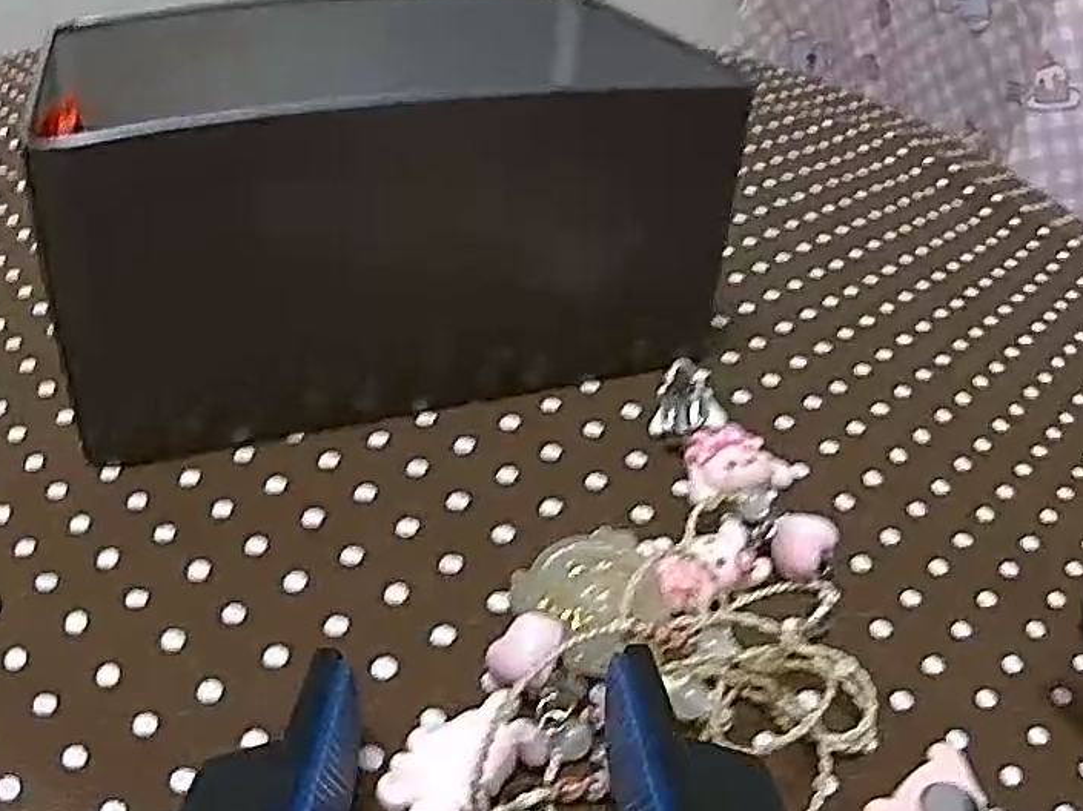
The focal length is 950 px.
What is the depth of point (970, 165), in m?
0.34
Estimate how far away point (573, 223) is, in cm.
18.0
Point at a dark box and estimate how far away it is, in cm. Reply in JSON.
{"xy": [318, 212], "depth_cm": 15.9}
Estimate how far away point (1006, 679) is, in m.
0.15
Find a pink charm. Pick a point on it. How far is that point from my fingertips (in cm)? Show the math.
Where the fingertips would meet: at (480, 685), depth ≈ 13.1 cm
Pink charm: at (429, 781), depth ≈ 12.2 cm
Ahead = object depth - fingertip depth = 12.2 - 13.1 = -0.9 cm
Right of the fingertips ≈ -0.7 cm
Down from the fingertips ≈ 1.1 cm
Total distance = sqrt(ahead^2 + right^2 + down^2) = sqrt((-0.9)^2 + (-0.7)^2 + 1.1^2) = 1.6 cm
